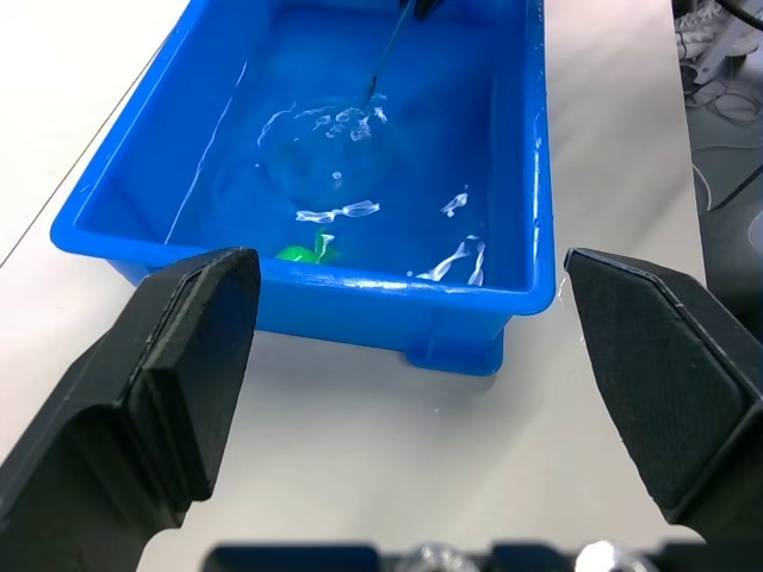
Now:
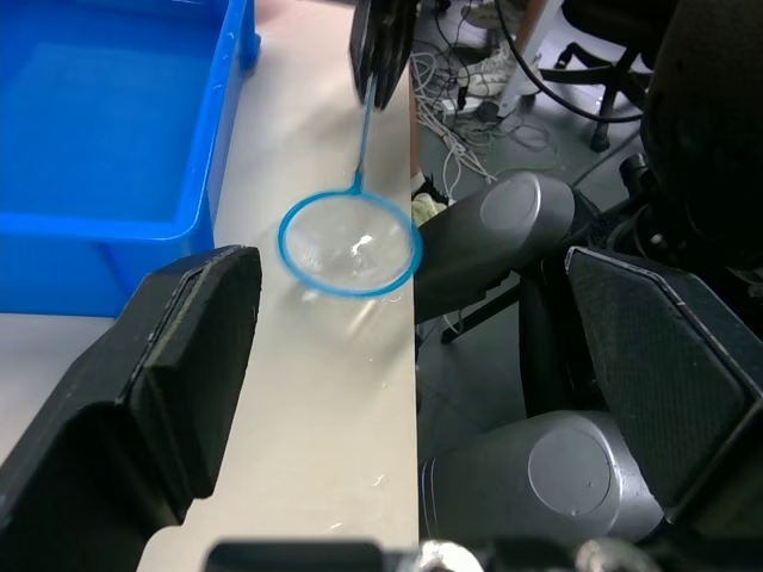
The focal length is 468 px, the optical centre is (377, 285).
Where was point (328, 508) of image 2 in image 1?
out of view
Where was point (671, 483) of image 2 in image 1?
on the gripper
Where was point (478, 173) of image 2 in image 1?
hidden
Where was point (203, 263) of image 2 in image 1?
on the gripper
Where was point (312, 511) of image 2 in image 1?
out of view
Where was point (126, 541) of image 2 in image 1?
on the gripper
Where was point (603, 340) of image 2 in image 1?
on the gripper
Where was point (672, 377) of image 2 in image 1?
on the gripper
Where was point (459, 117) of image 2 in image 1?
hidden
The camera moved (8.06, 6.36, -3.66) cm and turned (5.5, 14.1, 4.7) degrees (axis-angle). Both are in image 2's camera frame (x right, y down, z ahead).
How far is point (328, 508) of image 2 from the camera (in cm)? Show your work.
Same point in image 1: out of view, so can't triangulate
Estimated depth ≈ 23.7 cm
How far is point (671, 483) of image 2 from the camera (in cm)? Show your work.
Same point in image 1: it moves with the camera, so can't triangulate
Estimated depth ≈ 6.7 cm
